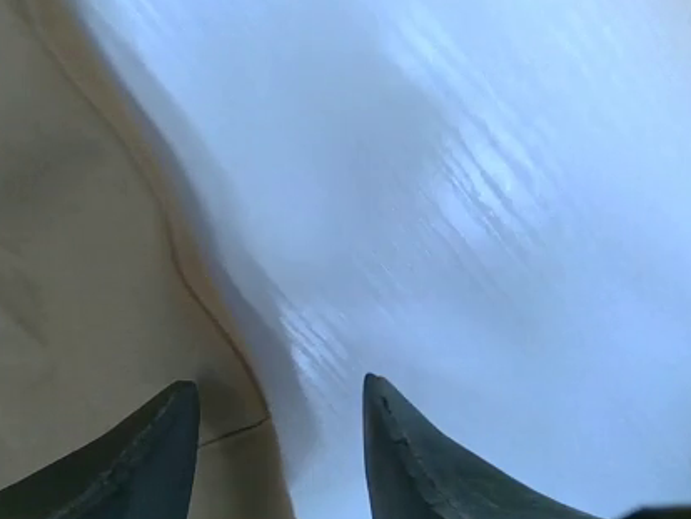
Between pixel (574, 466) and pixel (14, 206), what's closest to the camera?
pixel (14, 206)
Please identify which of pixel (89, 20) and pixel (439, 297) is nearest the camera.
pixel (89, 20)
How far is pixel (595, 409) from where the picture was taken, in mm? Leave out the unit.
188
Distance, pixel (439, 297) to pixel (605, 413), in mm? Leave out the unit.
60
